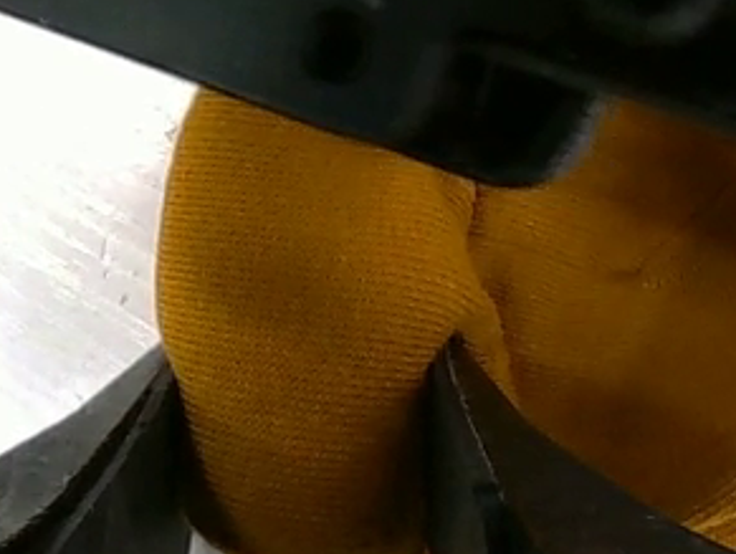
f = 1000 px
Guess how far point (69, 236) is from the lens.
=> 15.5 centimeters
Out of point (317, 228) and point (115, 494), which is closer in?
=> point (115, 494)
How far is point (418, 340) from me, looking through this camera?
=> 13.0 centimeters
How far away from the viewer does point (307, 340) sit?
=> 12.6 centimeters
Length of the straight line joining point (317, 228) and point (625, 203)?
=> 4.9 centimeters
